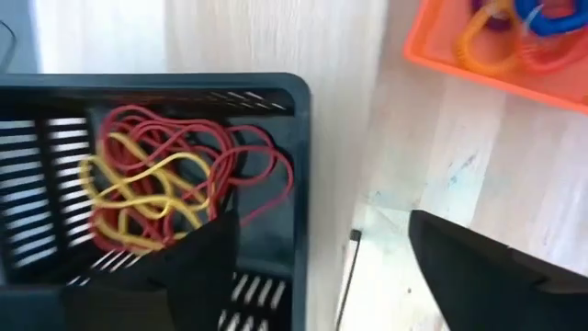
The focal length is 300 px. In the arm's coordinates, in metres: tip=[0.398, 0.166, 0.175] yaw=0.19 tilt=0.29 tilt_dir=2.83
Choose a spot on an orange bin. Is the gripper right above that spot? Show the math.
Orange bin: at (558, 88)
Going straight down, the gripper lands at: (357, 149)
Error right in the picture ≈ 0.152 m
Error up in the picture ≈ 0.053 m
Picture right, in the arm's axes = (cos(yaw), sin(yaw)) = (cos(0.19), sin(0.19)) = (0.982, 0.189)
Picture up, in the arm's axes = (-sin(yaw), cos(yaw)) = (-0.189, 0.982)
Move = error right × picture right + error up × picture up = 0.152 × (0.982, 0.189) + 0.053 × (-0.189, 0.982) = (0.139, 0.081) m
Target = tip + move = (0.398, 0.166) + (0.139, 0.081) = (0.537, 0.247) m
Distance to move = √(0.139² + 0.081²) = 0.161 m
Lined up (within 0.02 m)? 0.161 ≥ 0.02, so no
